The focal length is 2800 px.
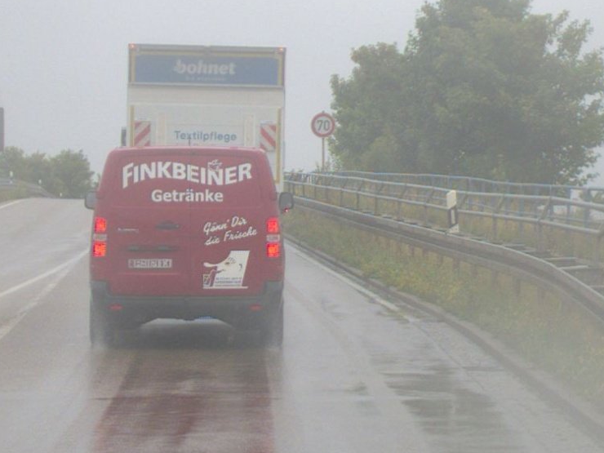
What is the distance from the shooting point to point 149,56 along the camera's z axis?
146ft

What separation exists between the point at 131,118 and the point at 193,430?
1952 centimetres

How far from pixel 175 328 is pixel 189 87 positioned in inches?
740

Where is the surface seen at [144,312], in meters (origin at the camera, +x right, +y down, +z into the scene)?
(-1.44, 0.78, 25.43)

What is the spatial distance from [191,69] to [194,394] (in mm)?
19399

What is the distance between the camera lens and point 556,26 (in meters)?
74.7

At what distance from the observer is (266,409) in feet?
83.9

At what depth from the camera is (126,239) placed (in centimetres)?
2554

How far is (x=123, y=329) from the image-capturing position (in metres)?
25.6

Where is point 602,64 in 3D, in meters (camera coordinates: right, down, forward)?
(8.25, -4.43, 76.81)

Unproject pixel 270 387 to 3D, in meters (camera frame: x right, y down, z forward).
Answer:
(-0.29, 1.46, 25.62)

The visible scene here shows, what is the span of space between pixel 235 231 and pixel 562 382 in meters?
4.55

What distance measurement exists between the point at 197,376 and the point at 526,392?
161 inches

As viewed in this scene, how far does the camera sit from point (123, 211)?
25643 millimetres

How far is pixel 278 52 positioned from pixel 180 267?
19.1 m

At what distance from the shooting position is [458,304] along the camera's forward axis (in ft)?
111

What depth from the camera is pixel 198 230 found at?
25.5m

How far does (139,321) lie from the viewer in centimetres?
2559
